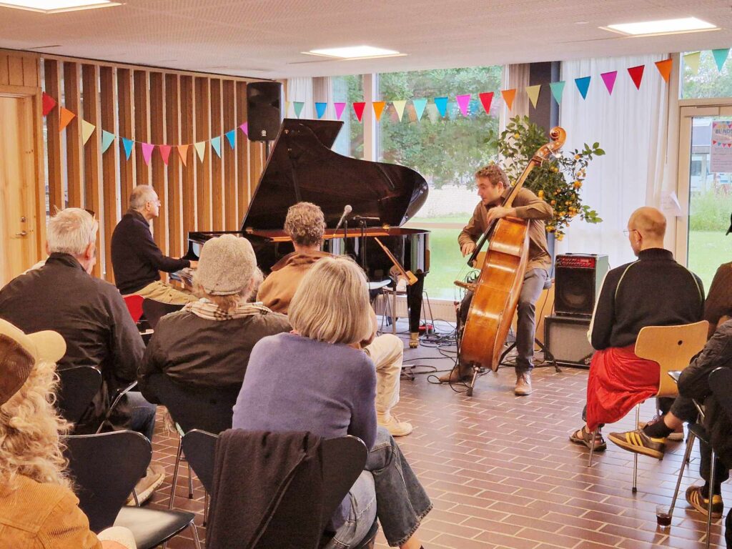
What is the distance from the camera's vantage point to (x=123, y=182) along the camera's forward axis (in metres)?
8.57

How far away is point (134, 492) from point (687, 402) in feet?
8.08

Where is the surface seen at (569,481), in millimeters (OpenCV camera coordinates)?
(1071, 1090, 4496)

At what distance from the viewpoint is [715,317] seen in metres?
4.40

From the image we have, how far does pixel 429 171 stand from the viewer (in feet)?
31.9

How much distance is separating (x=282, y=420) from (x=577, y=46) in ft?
19.0

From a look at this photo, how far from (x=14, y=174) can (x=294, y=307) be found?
5.99 m

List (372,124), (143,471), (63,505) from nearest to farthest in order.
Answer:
(63,505) < (143,471) < (372,124)

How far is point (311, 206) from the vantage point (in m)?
4.79

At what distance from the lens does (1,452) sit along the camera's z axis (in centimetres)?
144

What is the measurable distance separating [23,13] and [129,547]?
4.91 m

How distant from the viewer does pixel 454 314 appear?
963 centimetres

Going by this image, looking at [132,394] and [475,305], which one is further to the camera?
[475,305]

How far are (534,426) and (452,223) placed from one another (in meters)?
4.47

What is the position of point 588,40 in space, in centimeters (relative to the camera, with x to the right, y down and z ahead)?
(184, -193, 704)

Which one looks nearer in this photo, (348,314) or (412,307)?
(348,314)

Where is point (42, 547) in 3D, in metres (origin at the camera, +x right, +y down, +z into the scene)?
(-0.53, 0.45, 1.40)

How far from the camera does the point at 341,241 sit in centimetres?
723

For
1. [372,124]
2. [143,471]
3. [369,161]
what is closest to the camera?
[143,471]

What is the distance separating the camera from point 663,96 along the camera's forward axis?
27.0 ft

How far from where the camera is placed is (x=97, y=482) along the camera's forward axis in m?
2.31

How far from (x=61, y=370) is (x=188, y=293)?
308 centimetres

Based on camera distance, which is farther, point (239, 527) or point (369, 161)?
point (369, 161)
